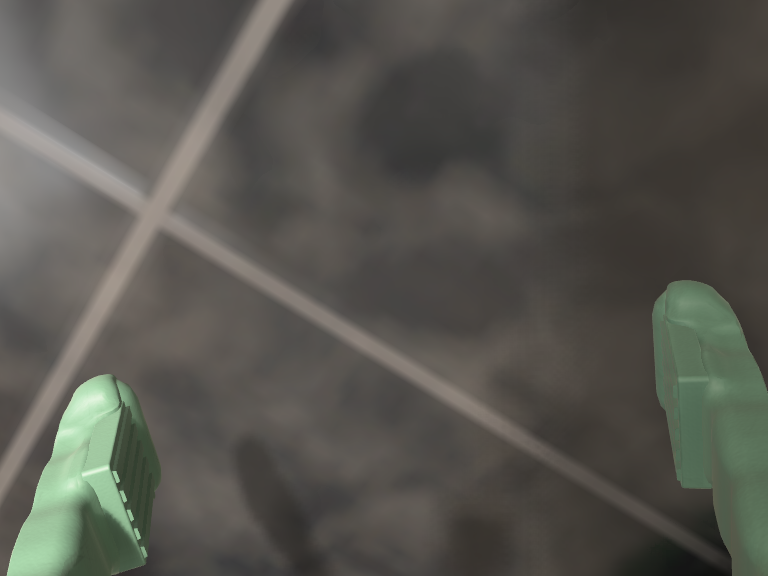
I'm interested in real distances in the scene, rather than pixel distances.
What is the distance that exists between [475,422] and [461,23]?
149 millimetres

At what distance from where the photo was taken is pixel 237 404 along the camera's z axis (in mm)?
277

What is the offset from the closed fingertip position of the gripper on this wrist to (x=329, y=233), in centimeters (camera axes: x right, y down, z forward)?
(-2.2, -4.4, 7.4)

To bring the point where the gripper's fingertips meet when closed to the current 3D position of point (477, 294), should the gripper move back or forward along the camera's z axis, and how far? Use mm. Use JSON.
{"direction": "forward", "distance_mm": 82}

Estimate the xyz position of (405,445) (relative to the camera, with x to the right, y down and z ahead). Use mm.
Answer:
(9, 64, 283)

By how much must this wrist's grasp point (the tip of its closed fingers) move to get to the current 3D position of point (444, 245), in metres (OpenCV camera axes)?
(0.019, -0.040, 0.075)

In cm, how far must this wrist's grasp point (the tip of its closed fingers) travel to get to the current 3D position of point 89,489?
7.3

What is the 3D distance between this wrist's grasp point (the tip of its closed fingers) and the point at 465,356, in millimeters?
96

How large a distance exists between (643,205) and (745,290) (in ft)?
0.17

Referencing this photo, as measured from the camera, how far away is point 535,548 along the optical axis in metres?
0.30

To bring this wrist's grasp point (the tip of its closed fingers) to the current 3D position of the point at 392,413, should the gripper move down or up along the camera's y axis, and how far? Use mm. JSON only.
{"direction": "down", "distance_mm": 25}

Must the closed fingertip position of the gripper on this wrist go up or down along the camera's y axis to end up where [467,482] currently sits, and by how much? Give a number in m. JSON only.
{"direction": "down", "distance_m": 0.056}

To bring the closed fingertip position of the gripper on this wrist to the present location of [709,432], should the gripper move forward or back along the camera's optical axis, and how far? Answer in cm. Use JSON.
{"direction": "back", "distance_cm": 4.5}

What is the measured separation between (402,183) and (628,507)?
16.7 centimetres

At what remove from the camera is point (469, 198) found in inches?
9.60

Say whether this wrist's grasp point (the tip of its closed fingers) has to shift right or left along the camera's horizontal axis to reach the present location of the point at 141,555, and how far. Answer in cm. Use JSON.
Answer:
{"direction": "left", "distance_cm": 5.3}

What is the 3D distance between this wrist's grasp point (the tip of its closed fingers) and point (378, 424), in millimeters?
109

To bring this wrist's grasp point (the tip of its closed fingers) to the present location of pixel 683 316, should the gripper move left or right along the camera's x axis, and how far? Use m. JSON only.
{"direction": "right", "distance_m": 0.062}

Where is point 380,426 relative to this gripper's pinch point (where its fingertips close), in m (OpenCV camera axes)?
(-0.004, 0.031, 0.104)

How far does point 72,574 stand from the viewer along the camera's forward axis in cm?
11.8
